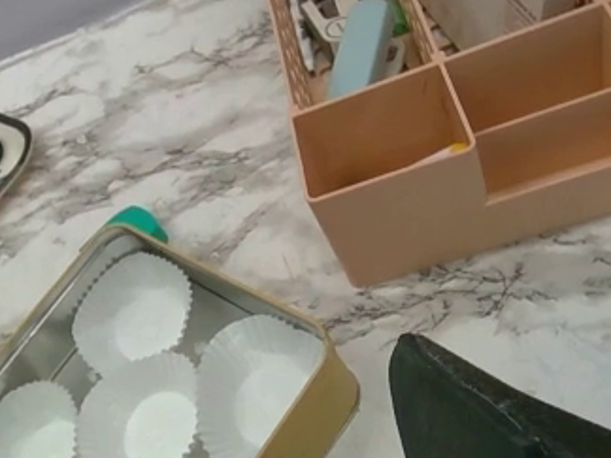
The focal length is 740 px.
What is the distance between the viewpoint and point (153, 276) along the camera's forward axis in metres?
0.463

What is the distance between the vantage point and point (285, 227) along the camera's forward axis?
1.578 ft

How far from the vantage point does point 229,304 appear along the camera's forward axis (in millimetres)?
432

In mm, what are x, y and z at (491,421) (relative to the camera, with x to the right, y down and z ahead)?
(24, 25, 99)

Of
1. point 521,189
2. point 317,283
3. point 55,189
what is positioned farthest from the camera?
point 55,189

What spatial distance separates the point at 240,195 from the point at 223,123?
7.5 centimetres

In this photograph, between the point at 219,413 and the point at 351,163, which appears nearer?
the point at 219,413

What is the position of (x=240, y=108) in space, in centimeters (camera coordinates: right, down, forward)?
(-5.0, -9.0, 55.9)

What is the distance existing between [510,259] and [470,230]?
30 mm

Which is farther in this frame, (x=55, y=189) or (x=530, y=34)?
(x=55, y=189)

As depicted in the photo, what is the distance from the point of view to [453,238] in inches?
16.27

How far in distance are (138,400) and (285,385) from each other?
0.091 metres

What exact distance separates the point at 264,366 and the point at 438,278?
0.358 feet

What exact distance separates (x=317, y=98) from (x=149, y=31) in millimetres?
215

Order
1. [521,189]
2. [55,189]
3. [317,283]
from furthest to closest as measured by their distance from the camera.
[55,189] > [317,283] > [521,189]

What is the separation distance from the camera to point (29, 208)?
1.881ft

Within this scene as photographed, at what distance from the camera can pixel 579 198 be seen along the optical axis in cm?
40.3

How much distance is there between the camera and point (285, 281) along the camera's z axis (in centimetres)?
45.7

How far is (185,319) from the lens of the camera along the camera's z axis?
0.427m

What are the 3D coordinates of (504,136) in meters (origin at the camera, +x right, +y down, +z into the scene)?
(0.100, -0.047, 0.394)

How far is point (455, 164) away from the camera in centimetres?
36.7

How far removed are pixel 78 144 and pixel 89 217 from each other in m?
0.087

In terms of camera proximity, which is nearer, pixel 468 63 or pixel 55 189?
pixel 468 63
